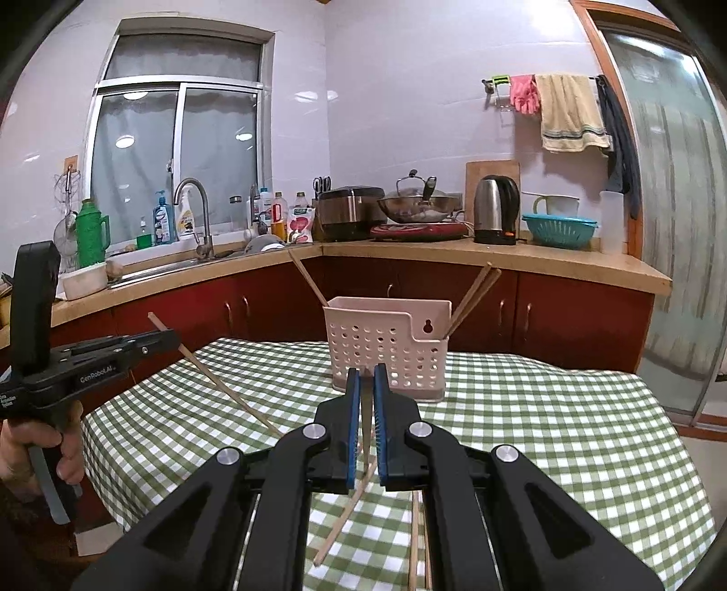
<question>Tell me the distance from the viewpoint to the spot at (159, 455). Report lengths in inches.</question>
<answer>10.6</answer>
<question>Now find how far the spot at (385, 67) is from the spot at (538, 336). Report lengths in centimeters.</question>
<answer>162.6</answer>
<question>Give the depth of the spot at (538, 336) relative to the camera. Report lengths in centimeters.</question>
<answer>60.3</answer>
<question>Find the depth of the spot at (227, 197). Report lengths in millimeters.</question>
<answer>1407</answer>
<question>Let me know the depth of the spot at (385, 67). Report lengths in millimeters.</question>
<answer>1190</answer>
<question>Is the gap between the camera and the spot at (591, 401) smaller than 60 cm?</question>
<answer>yes</answer>
